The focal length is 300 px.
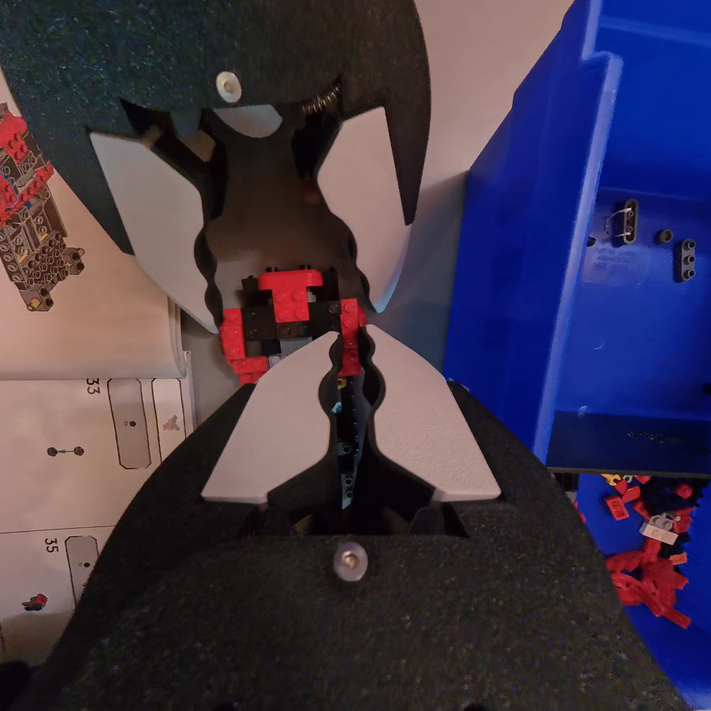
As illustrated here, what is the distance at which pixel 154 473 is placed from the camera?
0.224 feet

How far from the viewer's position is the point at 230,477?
67mm

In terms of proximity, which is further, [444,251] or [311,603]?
[444,251]

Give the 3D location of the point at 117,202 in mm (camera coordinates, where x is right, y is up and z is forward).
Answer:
(-76, 49, 95)

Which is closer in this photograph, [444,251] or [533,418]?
[533,418]

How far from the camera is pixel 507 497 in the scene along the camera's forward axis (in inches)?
2.48

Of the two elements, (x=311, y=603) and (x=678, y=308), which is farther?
(x=678, y=308)

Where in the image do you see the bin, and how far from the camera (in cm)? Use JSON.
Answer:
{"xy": [538, 269], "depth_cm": 8.4}

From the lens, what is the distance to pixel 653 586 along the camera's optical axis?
199mm

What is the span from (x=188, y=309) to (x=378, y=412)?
10.0cm

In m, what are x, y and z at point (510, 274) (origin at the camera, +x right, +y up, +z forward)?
(0.053, 0.027, 0.101)

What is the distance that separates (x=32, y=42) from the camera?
0.216 ft

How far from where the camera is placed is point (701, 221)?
17.4 cm

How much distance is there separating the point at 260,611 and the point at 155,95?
11.2 cm

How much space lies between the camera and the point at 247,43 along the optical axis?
68 mm

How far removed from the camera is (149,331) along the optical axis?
146 mm

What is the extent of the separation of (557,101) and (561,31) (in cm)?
2.1

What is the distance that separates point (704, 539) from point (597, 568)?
247mm
